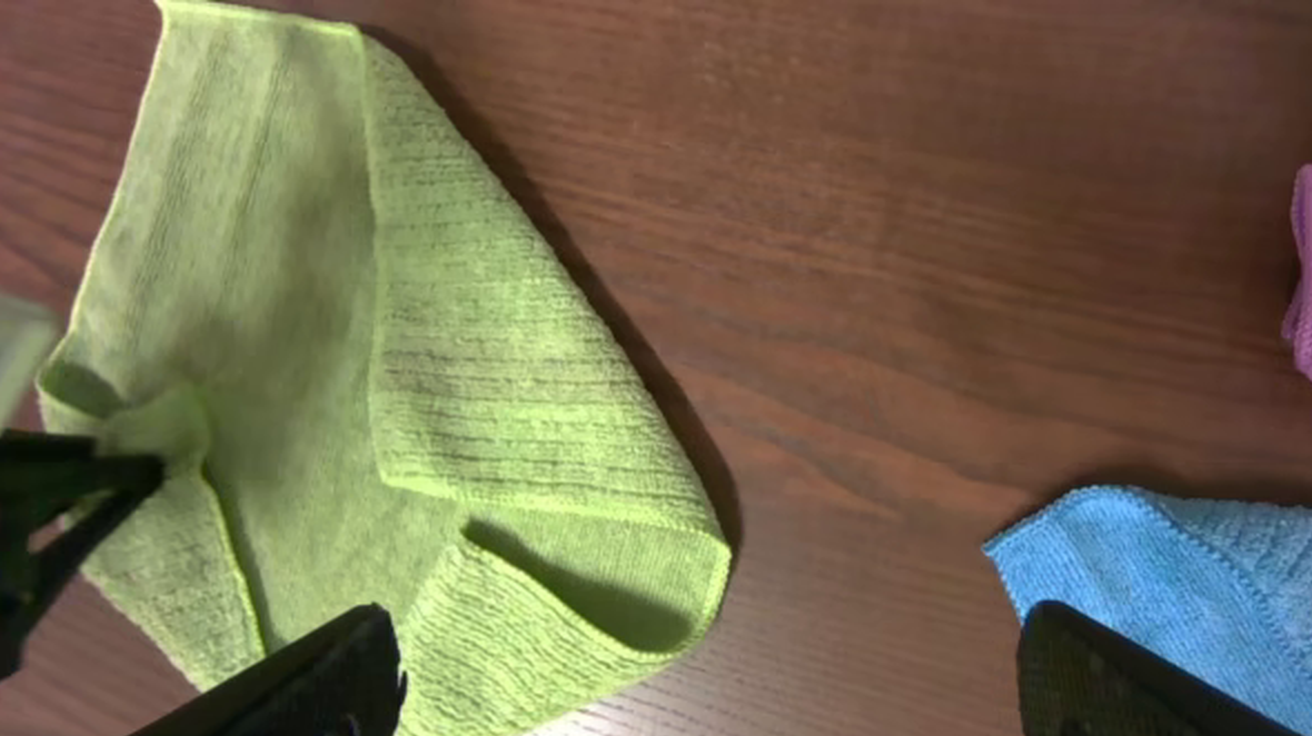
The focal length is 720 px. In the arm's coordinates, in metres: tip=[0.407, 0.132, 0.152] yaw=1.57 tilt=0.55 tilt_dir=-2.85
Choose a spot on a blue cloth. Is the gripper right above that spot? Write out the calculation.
Blue cloth: pixel (1235, 585)
Going straight down, the gripper lands at: (781, 542)
Error right in the picture ≈ 0.140 m
Error up in the picture ≈ -0.010 m
Picture right, in the arm's axes = (cos(yaw), sin(yaw)) = (cos(1.57), sin(1.57)) = (0.001, 1.000)
Picture up, in the arm's axes = (-sin(yaw), cos(yaw)) = (-1.000, 0.001)
Move = error right × picture right + error up × picture up = 0.140 × (0.001, 1.000) + (-0.010) × (-1.000, 0.001) = (0.010, 0.140) m
New position = tip + move = (0.407, 0.132) + (0.010, 0.140) = (0.417, 0.272) m
Length of the move = √(0.010² + 0.140²) = 0.140 m
Lined up (within 0.02 m)? 0.140 ≥ 0.02, so no
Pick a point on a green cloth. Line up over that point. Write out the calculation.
Green cloth: pixel (341, 343)
Going straight down, the gripper lands at: (781, 542)
Error right in the picture ≈ -0.174 m
Error up in the picture ≈ 0.074 m
Picture right, in the arm's axes = (cos(yaw), sin(yaw)) = (cos(1.57), sin(1.57)) = (0.001, 1.000)
Picture up, in the arm's axes = (-sin(yaw), cos(yaw)) = (-1.000, 0.001)
Move = error right × picture right + error up × picture up = -0.174 × (0.001, 1.000) + 0.074 × (-1.000, 0.001) = (-0.074, -0.174) m
New position = tip + move = (0.407, 0.132) + (-0.074, -0.174) = (0.333, -0.042) m
Length of the move = √((-0.074)² + (-0.174)²) = 0.189 m
Lined up before moving (within 0.02 m)? 0.189 ≥ 0.02, so no
